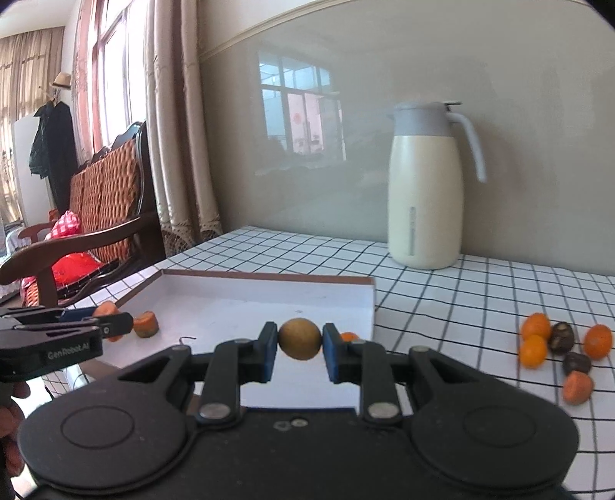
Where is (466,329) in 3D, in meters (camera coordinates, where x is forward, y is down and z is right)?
(0.294, 0.082, 0.197)

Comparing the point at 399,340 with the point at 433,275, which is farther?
the point at 433,275

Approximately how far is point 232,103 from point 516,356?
0.833 meters

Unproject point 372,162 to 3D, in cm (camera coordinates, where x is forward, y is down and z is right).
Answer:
(54.8, -19.9, 14.6)

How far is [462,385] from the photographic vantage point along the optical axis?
60mm

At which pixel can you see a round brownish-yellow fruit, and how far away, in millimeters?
[300,339], 127 millimeters

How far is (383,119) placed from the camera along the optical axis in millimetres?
500

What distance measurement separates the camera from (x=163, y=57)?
0.597 meters

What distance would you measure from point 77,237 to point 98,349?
27.99 inches

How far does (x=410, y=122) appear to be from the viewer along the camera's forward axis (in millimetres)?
382

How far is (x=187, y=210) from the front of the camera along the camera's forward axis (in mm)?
783

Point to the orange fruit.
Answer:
(349, 337)

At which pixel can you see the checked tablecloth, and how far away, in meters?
(481, 300), 0.340 meters

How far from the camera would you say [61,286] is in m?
0.740

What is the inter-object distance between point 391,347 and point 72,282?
1.002 m

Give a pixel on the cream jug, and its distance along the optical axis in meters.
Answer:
[427, 185], 0.396 meters

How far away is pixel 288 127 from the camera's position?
0.633 meters

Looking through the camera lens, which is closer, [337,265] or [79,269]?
[337,265]

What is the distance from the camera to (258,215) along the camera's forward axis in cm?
78.4

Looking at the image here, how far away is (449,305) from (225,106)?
2.474ft
